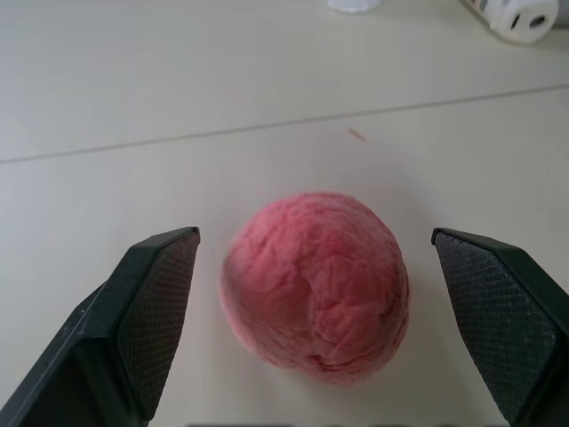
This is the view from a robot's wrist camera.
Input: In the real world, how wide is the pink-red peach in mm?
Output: 52 millimetres
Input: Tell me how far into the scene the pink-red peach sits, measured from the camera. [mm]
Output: 83 millimetres
